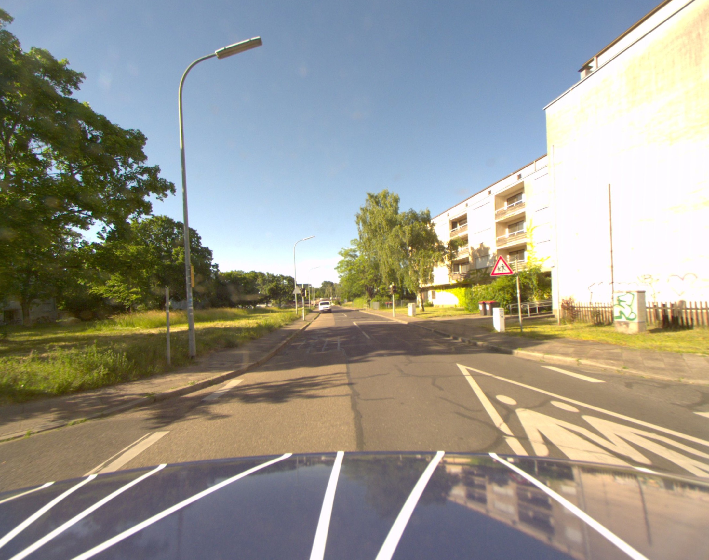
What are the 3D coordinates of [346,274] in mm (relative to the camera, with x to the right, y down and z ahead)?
(-1697, -1029, 61221)

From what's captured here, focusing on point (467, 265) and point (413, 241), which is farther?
point (467, 265)

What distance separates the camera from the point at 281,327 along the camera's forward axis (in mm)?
19254

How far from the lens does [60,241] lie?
34.7 ft

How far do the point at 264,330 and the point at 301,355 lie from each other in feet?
20.8

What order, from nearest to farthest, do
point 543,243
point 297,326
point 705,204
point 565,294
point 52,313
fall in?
1. point 705,204
2. point 565,294
3. point 297,326
4. point 543,243
5. point 52,313

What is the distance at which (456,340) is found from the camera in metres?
12.0

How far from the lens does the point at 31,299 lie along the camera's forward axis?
80.7 ft

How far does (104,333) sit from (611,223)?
27.1 meters

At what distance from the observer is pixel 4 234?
8196 millimetres

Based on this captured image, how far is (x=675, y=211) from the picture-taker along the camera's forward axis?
41.0ft

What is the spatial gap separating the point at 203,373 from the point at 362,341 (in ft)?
21.4

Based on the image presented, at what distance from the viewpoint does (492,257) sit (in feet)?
107

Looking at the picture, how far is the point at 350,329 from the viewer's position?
17.3 meters

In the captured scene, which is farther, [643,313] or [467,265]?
[467,265]

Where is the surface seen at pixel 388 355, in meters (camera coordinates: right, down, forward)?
(1.01, 2.27, 8.80)

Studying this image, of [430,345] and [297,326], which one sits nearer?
[430,345]

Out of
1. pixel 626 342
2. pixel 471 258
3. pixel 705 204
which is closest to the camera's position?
pixel 626 342

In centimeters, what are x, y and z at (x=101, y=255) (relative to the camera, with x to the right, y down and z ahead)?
(-1085, -102, 1232)

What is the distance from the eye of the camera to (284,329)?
60.1 feet

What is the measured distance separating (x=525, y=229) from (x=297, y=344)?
26528 mm

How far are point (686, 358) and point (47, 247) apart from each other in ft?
60.1

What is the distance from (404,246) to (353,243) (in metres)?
32.4
